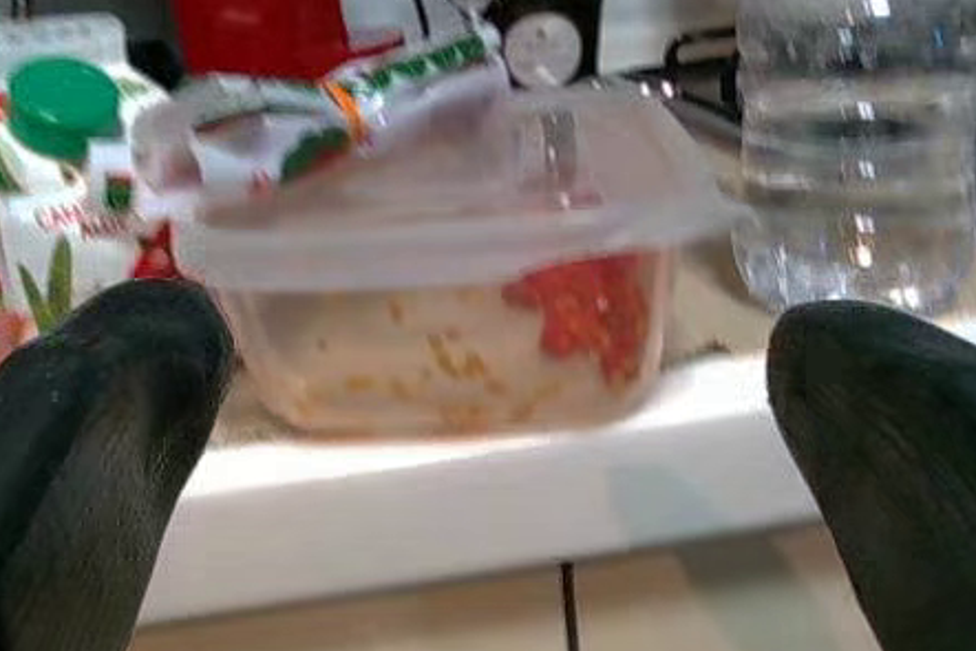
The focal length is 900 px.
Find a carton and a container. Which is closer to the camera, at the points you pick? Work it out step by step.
Carton: at (12, 230), depth ≈ 21.7 cm
Container: at (469, 281), depth ≈ 18.7 cm
Depths: 18.7 < 21.7
Answer: container
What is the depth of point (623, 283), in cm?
19.9
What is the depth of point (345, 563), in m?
0.23
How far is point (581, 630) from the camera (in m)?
0.26
